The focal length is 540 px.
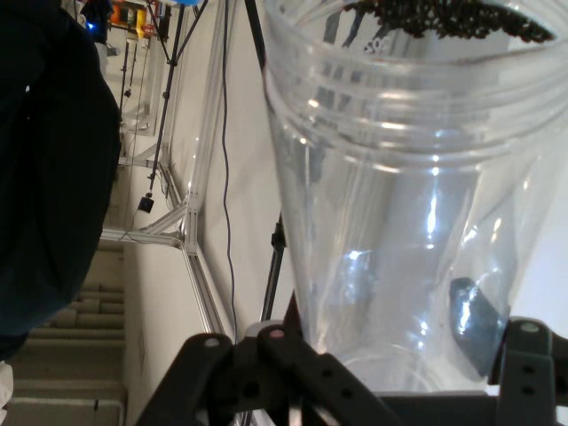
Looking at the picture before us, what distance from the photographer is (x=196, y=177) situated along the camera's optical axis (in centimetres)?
343.1

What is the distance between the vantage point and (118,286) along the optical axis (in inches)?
289.34

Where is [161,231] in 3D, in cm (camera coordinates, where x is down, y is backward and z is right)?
(12.9, -372.7, -85.4)

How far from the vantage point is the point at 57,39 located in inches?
28.44

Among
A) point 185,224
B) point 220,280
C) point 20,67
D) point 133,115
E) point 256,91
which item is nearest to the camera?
point 20,67

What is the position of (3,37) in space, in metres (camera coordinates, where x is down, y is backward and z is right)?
(-0.202, -0.625, -0.324)

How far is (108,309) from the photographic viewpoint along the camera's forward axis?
735.4cm

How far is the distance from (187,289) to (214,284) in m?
0.435

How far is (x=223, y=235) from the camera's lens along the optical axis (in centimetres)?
297.6

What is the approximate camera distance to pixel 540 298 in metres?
0.726

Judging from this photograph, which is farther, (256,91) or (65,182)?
(256,91)

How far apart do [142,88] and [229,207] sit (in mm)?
4536

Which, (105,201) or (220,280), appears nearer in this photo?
(105,201)

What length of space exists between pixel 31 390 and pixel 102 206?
734.0 centimetres

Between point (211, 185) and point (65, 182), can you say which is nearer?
point (65, 182)

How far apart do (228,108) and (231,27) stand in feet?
1.378

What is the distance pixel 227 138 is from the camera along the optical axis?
293.2cm

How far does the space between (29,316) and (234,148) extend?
207.3 cm

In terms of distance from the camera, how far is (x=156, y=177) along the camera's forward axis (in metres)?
5.242

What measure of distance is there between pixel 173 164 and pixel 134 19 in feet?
4.184

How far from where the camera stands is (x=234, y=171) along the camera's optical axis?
2788 millimetres

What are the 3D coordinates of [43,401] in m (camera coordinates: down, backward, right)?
(2.432, -6.958, -3.095)

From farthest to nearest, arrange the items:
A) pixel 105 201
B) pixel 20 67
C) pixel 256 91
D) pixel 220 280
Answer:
1. pixel 220 280
2. pixel 256 91
3. pixel 105 201
4. pixel 20 67
